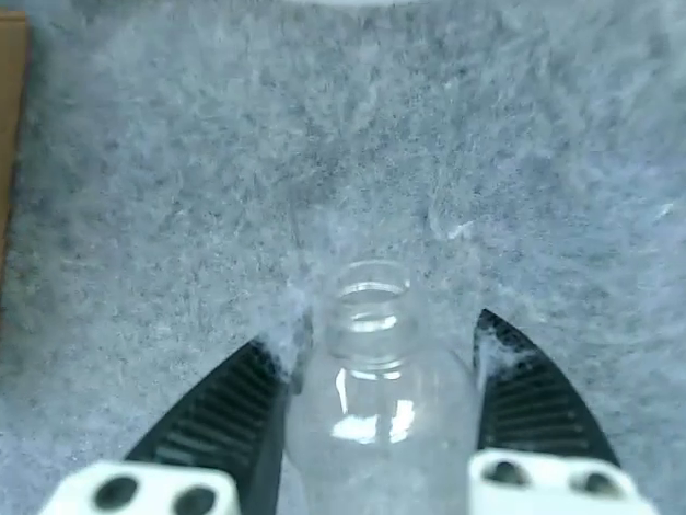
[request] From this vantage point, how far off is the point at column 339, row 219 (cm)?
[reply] 17.9 cm
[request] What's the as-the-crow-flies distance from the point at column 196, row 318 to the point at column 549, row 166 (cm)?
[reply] 14.4 cm
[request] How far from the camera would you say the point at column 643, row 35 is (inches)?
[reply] 5.9 in
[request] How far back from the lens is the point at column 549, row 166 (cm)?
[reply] 16.7 cm
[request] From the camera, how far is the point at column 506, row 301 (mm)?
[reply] 189 mm
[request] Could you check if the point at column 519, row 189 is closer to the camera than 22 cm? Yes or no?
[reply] yes
